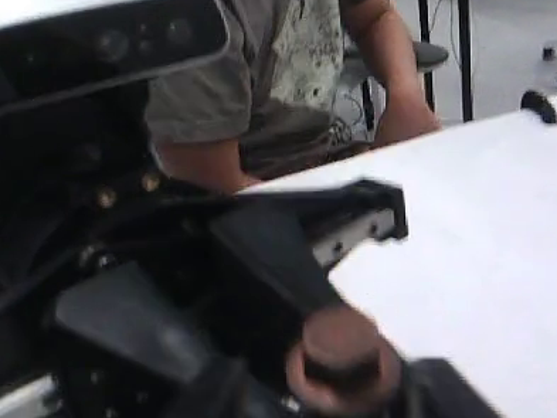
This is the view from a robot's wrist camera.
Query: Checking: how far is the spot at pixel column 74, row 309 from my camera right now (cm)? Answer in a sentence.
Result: The camera is 15.9 centimeters from the spot at pixel column 74, row 309.
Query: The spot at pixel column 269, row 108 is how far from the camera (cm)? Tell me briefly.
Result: 87.9 centimeters from the camera.
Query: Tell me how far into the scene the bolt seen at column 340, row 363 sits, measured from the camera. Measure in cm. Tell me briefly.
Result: 13.1 centimeters.
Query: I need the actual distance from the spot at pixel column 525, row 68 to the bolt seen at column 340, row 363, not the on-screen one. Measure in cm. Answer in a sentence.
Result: My estimate is 265.9 centimeters.
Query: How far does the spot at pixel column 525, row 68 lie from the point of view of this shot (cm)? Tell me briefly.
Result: Around 256.6 centimeters.
